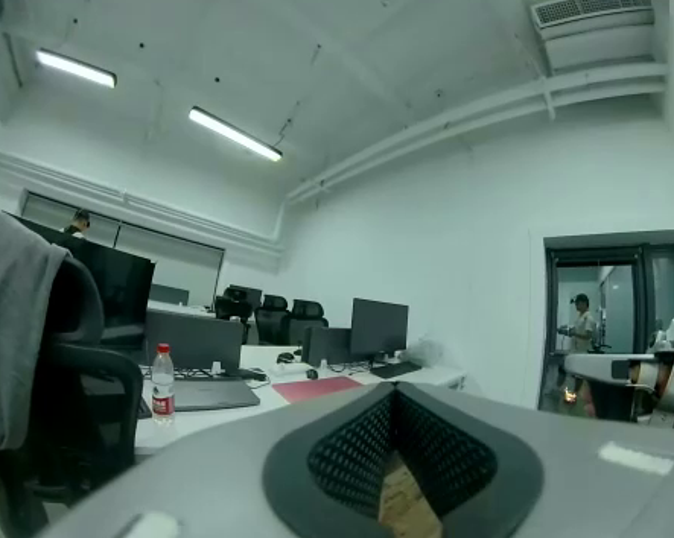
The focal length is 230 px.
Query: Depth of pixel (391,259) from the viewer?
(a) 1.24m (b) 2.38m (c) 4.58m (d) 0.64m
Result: b
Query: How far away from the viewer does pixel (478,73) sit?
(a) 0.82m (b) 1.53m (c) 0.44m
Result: b
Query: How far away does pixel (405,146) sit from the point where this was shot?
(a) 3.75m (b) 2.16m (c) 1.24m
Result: b
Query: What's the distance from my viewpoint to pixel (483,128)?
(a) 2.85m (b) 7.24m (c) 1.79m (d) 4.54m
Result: c
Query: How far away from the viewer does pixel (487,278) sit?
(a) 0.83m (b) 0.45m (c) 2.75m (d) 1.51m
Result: d
